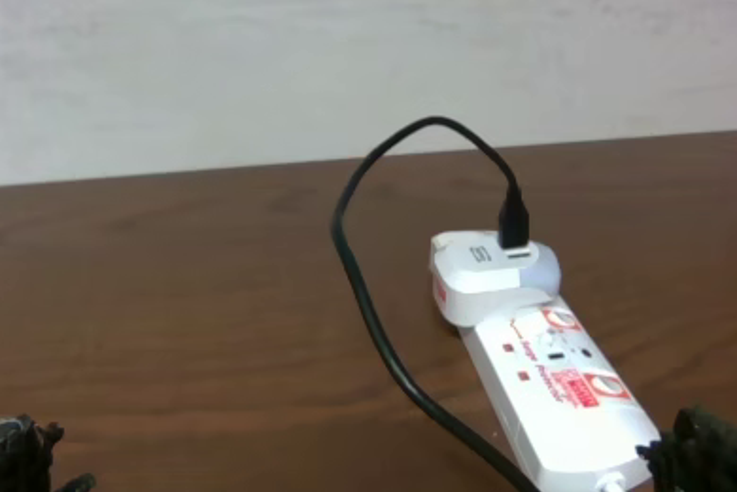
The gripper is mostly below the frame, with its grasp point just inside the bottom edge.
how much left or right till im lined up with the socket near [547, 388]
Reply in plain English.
The arm's lateral step to align the jaws with the socket near [547, 388] is 10 centimeters to the right.
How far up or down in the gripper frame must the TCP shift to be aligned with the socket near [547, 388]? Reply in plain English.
For the arm to point straight at the socket near [547, 388], its up/down shift in the tool frame is 11 centimeters down.
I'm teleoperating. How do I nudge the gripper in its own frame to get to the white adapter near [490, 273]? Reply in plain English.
The fingertips will meet the white adapter near [490, 273] after a gripper-frame move of 8 centimeters to the right, 8 centimeters down and 23 centimeters forward.
